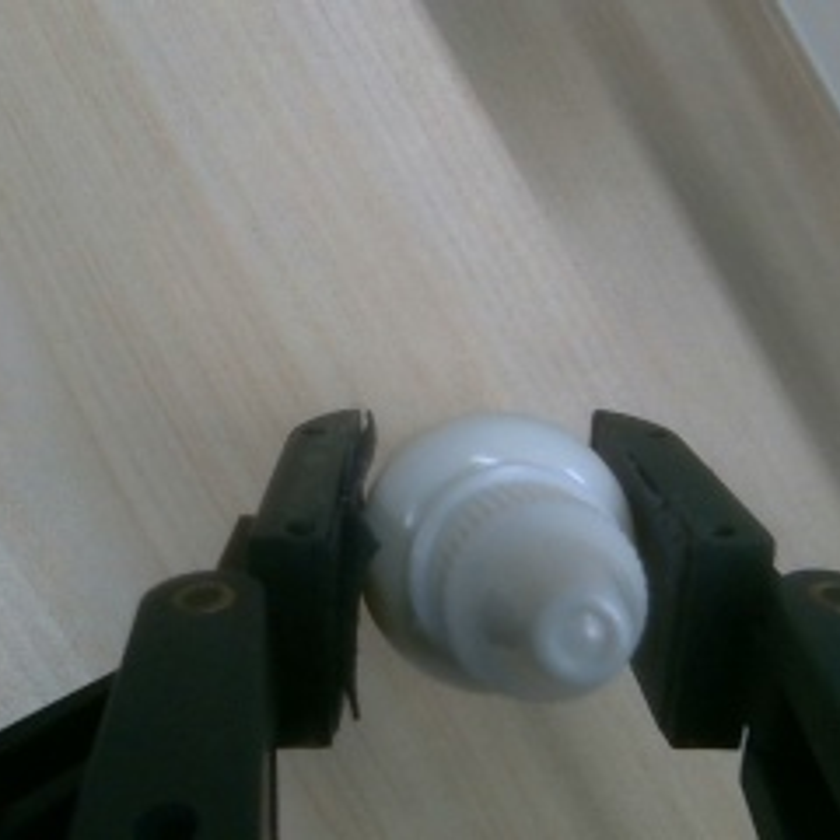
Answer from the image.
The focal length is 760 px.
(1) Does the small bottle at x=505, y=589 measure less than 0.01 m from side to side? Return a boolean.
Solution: False
